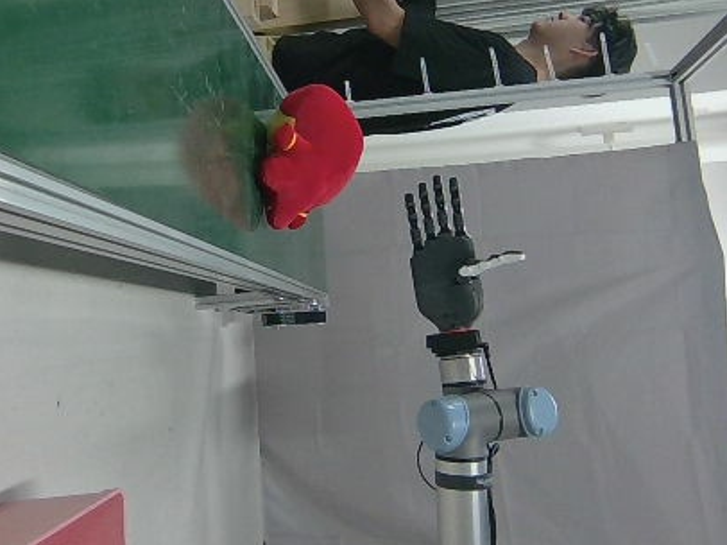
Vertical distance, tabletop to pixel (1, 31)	0.0 centimetres.
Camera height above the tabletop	16.7 centimetres.
